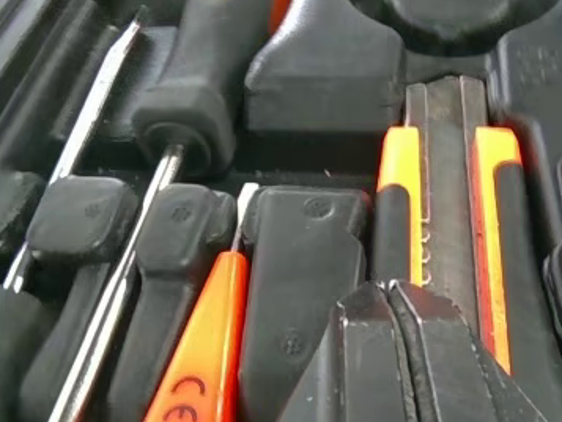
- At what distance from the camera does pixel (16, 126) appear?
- ~14.7 cm
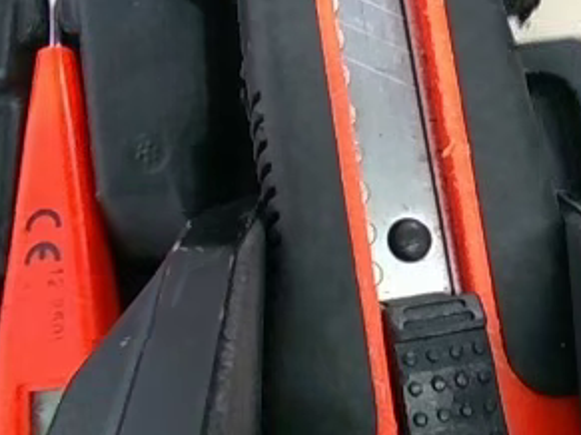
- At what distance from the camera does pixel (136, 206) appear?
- ~11.1 cm
